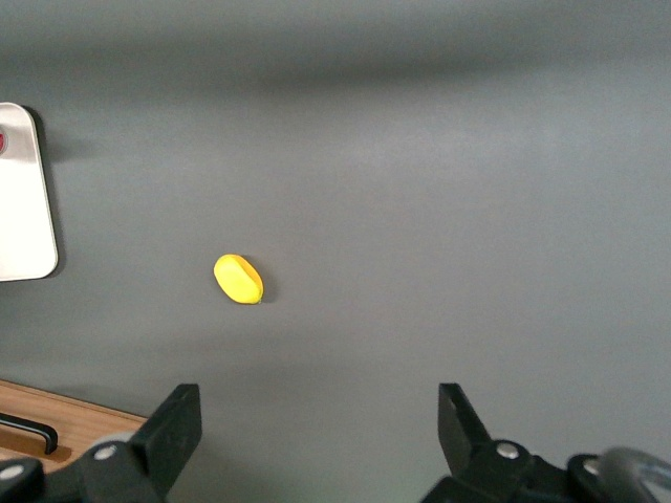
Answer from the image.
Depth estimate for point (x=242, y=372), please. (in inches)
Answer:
25.1 inches
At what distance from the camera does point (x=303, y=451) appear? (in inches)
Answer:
26.0 inches
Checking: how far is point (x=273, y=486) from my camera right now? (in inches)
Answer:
26.5 inches
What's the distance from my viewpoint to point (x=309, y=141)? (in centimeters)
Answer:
58.0 centimeters
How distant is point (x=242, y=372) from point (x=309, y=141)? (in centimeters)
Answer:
36.0 centimeters
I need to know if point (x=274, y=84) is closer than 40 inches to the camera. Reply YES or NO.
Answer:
YES
